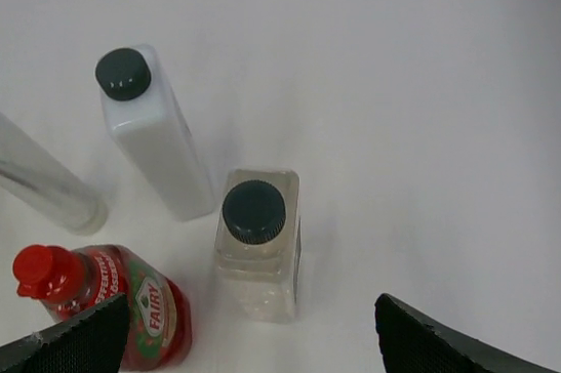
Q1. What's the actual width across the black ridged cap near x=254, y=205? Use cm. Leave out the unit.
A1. 3.5

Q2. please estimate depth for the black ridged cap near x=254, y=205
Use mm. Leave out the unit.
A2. 222

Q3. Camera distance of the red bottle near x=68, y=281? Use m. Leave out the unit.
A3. 0.208

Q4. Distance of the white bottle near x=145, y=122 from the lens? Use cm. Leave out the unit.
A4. 27.4

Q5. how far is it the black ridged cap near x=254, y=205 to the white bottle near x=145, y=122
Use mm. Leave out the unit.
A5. 111

